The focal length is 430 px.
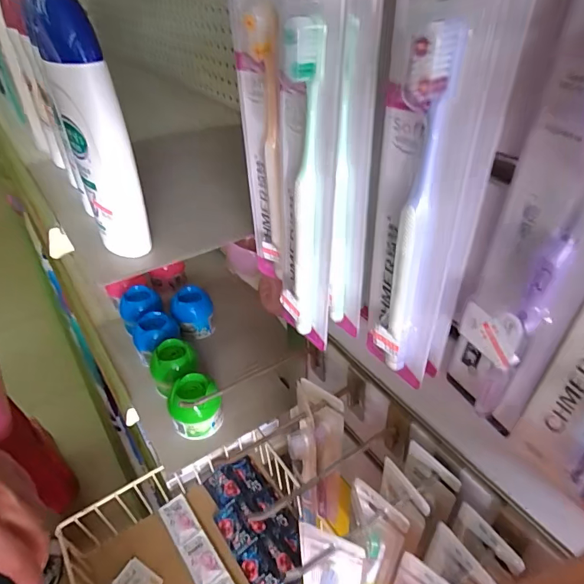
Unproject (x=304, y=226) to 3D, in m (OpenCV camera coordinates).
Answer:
(0.008, -0.038, 0.260)

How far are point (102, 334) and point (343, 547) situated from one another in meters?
0.56

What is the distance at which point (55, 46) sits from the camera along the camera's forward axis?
0.29 m

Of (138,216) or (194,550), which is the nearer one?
(138,216)

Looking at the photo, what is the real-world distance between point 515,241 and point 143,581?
28.20 inches

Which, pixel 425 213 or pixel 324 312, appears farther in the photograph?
pixel 324 312

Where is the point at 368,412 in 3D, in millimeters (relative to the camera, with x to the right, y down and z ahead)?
(73, 115, 396)

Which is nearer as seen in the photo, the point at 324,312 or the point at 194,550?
the point at 324,312

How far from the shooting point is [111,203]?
0.33 metres

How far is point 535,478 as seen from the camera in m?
0.24

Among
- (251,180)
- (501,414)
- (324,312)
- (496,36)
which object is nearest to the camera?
(496,36)

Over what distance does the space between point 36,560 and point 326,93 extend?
0.38 meters

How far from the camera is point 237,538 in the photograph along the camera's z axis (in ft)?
2.17

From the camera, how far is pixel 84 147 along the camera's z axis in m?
0.31

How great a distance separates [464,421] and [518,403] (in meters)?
0.06

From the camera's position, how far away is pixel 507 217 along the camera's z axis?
0.674 feet

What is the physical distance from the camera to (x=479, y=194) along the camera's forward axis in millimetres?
209

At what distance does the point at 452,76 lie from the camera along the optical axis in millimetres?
174

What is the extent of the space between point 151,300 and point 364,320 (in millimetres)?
434

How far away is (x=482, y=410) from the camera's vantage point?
25.1cm

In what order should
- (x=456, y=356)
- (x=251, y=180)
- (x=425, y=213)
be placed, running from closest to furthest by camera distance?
(x=425, y=213)
(x=456, y=356)
(x=251, y=180)

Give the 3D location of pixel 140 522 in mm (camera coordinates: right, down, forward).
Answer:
(-258, 394, 697)

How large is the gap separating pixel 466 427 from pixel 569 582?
12.3 cm
